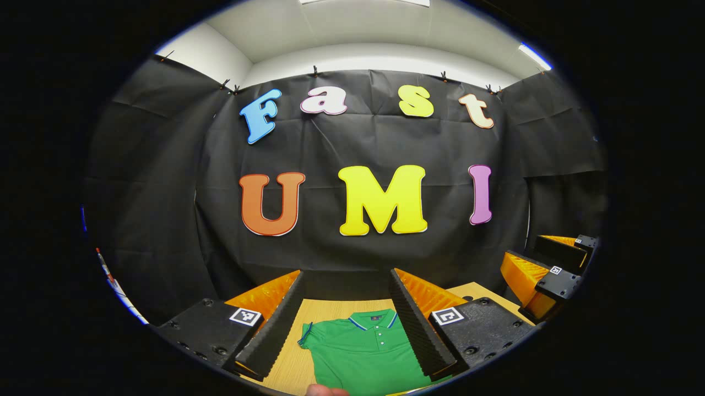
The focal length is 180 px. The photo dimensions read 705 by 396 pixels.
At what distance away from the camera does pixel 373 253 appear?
2.073 ft

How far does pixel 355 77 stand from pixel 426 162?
1.987 feet

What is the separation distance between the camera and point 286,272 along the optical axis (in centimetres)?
63.2

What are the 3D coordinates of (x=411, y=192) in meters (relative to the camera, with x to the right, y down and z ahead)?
(0.233, -0.039, 0.644)

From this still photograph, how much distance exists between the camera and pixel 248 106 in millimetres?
680

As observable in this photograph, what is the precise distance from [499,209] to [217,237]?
129.6 centimetres

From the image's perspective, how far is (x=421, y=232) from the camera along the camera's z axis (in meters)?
0.63

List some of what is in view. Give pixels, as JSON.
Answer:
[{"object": "green polo shirt", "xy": [363, 348]}, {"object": "wooden table", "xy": [289, 368]}]

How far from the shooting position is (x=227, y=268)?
0.61 meters

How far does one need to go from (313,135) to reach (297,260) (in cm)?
57.4

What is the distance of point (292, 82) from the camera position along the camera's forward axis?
69.0 cm

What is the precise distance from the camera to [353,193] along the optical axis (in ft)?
2.13

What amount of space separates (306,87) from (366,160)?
1.811 feet

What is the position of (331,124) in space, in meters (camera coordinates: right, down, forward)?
(-0.080, -0.362, 0.662)

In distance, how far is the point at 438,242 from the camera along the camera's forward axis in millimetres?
628
